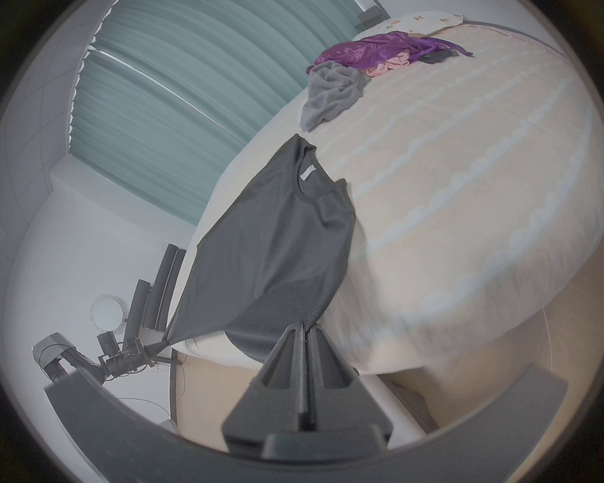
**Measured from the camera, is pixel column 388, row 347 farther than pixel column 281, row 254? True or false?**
false

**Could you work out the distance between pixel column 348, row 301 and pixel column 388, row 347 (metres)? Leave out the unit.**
0.055

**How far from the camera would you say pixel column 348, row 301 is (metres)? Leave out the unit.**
0.147

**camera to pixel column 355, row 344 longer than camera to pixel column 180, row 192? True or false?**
false

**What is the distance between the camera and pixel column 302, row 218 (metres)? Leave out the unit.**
0.224

